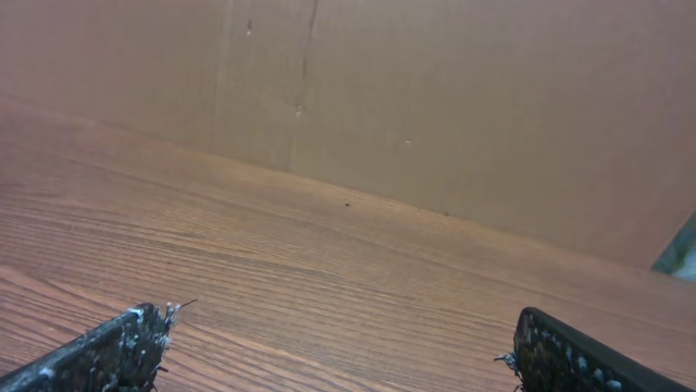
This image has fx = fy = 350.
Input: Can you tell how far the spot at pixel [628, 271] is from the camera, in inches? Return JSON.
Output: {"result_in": 22.9}
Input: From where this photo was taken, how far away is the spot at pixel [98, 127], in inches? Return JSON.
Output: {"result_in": 25.4}
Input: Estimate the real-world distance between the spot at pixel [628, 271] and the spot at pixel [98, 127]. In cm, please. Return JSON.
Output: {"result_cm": 95.8}
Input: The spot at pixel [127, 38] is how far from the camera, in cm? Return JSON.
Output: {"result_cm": 59.8}
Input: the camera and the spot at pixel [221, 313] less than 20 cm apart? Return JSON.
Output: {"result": false}
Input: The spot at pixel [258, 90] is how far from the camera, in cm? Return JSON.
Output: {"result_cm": 59.8}
